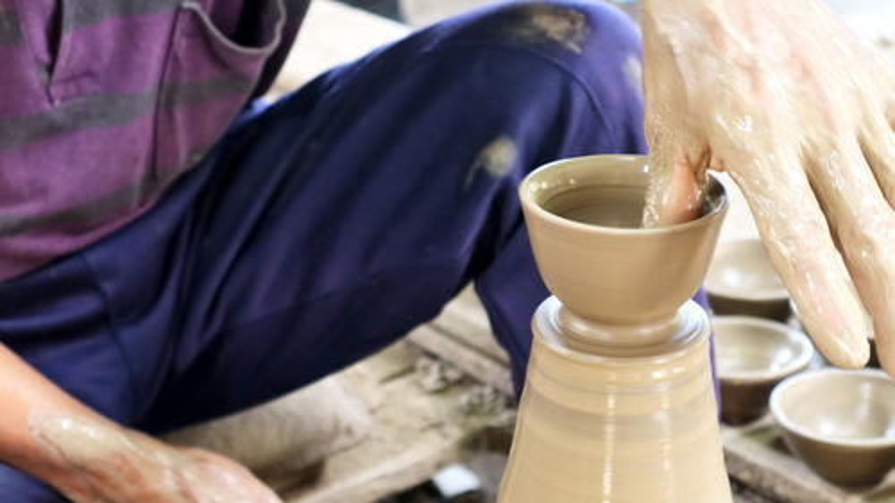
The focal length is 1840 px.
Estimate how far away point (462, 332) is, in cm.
142.6
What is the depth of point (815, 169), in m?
0.78
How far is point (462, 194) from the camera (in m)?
1.04
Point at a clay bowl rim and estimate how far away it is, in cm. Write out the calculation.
Pixel: (618, 230)
Edges: (519, 192), (727, 208)
Size in pixels = √((727 - 519)² + (208 - 192)²) = 209 px
True size ≈ 9.2 cm
Depth = focal length · true size / size in pixels = 1840 · 9.2 / 209 = 81.0 cm
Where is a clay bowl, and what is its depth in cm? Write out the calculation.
Pixel: (756, 362)
Edges: (725, 421), (777, 323)
Size in pixels = √((777 - 725)² + (421 - 323)²) = 111 px
True size ≈ 7.9 cm
Depth = focal length · true size / size in pixels = 1840 · 7.9 / 111 = 131.0 cm
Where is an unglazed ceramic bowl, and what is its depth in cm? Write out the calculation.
Pixel: (614, 240)
Edges: (519, 190), (700, 281)
Size in pixels = √((700 - 519)² + (281 - 190)²) = 203 px
True size ≈ 8.7 cm
Depth = focal length · true size / size in pixels = 1840 · 8.7 / 203 = 78.9 cm
